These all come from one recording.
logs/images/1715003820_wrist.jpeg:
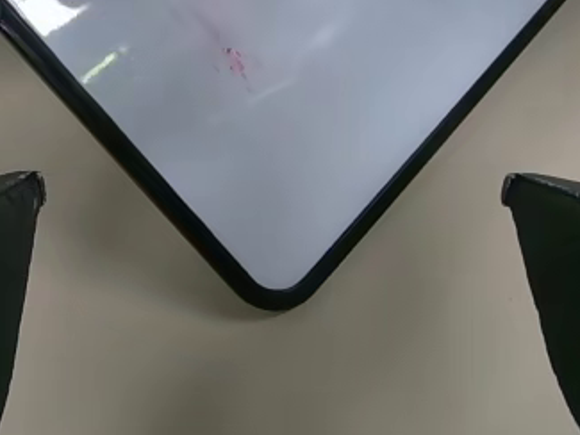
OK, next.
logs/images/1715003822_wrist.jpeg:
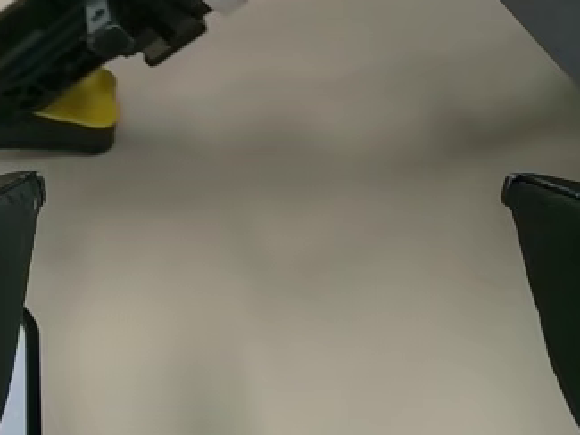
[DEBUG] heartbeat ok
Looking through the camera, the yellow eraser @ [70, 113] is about 28 cm away.
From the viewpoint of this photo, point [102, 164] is 29 cm away.
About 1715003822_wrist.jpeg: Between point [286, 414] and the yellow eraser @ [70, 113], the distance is 15 cm.
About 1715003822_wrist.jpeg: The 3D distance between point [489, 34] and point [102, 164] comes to 19 cm.
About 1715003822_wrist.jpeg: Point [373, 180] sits 28 cm from the camera.
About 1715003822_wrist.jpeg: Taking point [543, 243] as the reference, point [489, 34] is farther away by 23 cm.
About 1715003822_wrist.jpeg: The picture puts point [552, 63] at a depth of 31 cm.
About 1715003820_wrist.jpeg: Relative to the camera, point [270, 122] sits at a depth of 17 cm.
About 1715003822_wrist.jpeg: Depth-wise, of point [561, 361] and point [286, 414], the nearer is point [561, 361].
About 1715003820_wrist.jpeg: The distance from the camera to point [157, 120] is 15 cm.
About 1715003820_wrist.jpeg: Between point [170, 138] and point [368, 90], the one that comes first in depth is point [170, 138].
